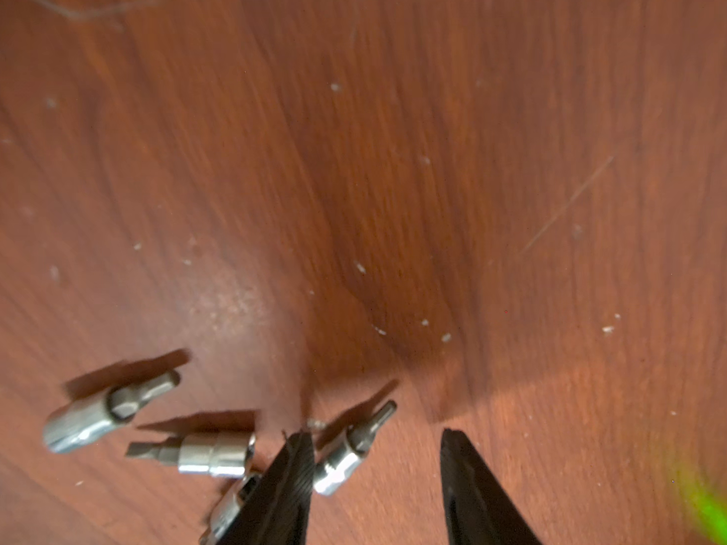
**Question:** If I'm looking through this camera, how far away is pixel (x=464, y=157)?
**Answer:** 6.5 centimetres.

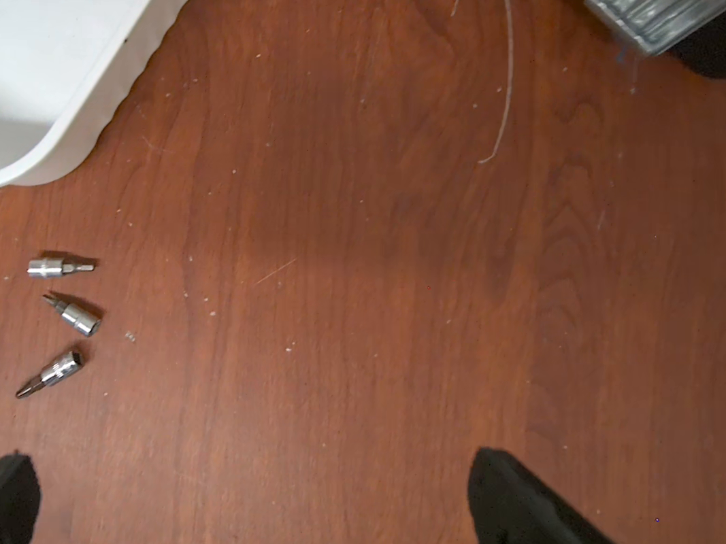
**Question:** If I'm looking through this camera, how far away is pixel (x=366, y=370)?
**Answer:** 25.9 centimetres.

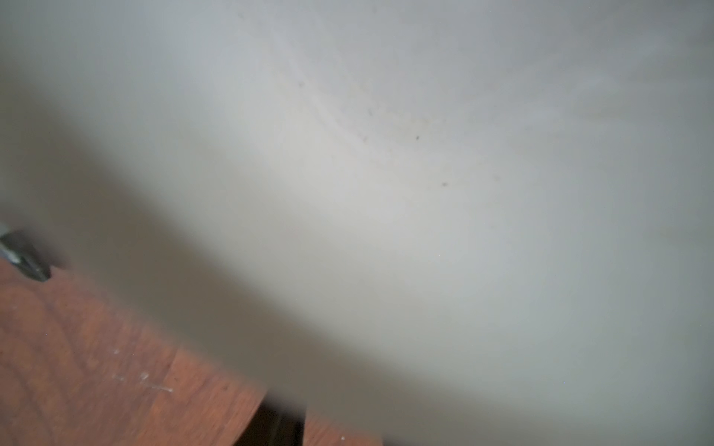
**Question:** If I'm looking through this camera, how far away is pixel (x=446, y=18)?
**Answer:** 6.5 centimetres.

